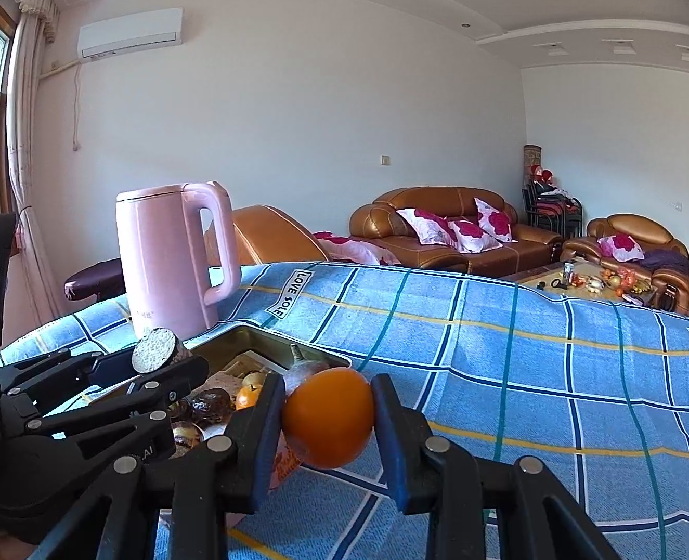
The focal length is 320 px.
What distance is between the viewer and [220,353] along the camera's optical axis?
321 millimetres

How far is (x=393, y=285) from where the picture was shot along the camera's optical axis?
1.446ft

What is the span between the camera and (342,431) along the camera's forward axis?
9.8cm

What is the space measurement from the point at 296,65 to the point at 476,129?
2.156 metres

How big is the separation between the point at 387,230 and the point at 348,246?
954 millimetres

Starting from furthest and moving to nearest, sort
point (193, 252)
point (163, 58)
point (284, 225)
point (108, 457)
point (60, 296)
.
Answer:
point (163, 58)
point (60, 296)
point (284, 225)
point (193, 252)
point (108, 457)

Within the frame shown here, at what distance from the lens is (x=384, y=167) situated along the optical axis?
2.745 m

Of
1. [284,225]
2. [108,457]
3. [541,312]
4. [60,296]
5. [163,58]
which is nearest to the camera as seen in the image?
[108,457]

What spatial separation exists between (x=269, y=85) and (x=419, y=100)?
149.1 centimetres

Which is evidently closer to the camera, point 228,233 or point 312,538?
point 312,538

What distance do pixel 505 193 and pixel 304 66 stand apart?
2812 mm

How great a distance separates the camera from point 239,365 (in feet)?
1.091

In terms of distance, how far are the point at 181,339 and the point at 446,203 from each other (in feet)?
9.195

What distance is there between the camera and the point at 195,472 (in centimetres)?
5.8

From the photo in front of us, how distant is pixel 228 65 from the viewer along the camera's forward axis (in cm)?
189.6

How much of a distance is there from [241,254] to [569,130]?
426.1 cm

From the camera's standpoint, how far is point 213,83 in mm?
1887

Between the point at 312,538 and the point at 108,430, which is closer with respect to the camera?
the point at 108,430

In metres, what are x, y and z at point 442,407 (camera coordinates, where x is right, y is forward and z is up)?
(0.090, 0.264, -0.114)

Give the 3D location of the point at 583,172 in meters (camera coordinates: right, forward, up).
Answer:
(3.036, 3.042, 1.406)

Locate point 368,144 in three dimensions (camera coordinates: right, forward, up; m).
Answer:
(0.220, 2.617, 1.189)

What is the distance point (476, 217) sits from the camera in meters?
2.888

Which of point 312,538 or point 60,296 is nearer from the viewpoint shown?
point 312,538
